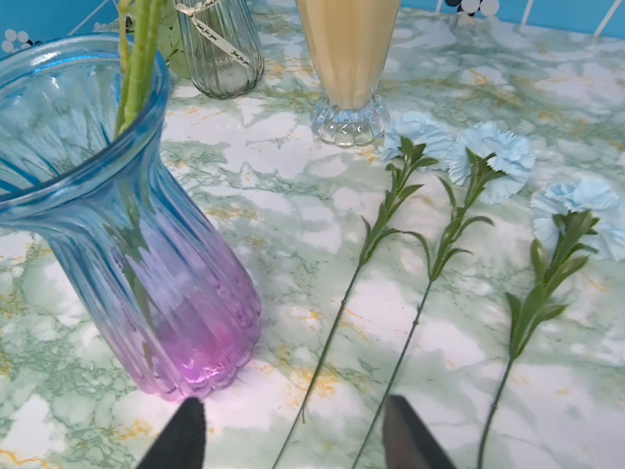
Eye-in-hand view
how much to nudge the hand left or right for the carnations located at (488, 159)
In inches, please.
7.0 inches to the right
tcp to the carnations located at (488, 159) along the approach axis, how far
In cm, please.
25.9 centimetres
